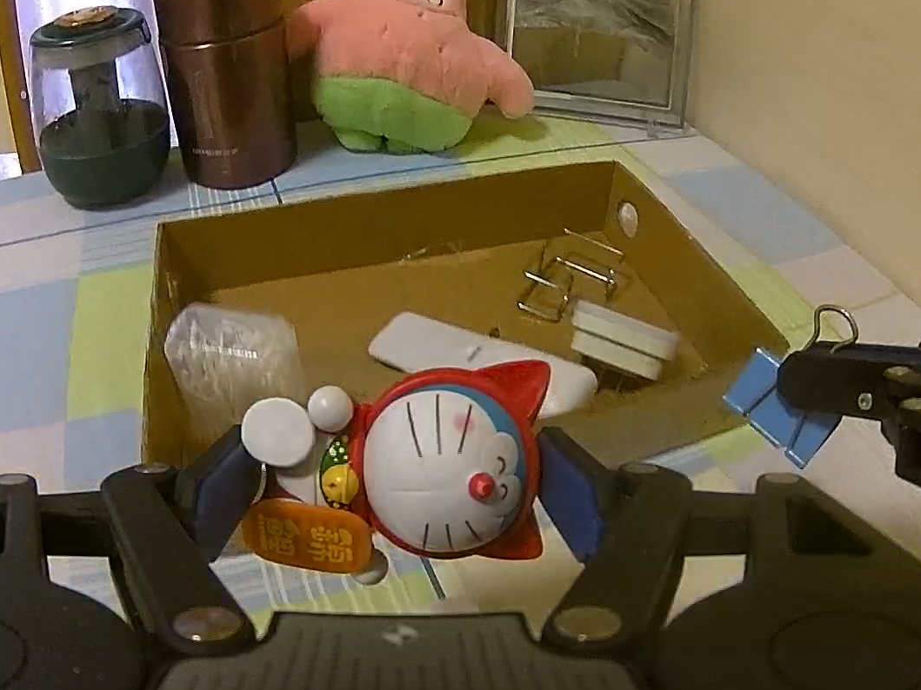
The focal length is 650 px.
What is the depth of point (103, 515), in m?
0.087
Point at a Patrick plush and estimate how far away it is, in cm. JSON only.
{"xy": [409, 50], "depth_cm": 52.0}
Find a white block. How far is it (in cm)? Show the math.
Position in the image: (623, 335)
Endpoints: (611, 366), (630, 316)
Size in pixels = sqrt((630 - 611)^2 + (366 - 316)^2) = 53 px
True size: about 2.9 cm
Distance from the camera = focal length * true size / size in pixels = 650 * 2.9 / 53 = 35.6 cm
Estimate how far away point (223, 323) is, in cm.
28.4
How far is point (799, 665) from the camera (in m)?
0.047
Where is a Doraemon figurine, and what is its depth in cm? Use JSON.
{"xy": [442, 467], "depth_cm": 12.7}
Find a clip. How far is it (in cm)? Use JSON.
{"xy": [777, 415], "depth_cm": 19.2}
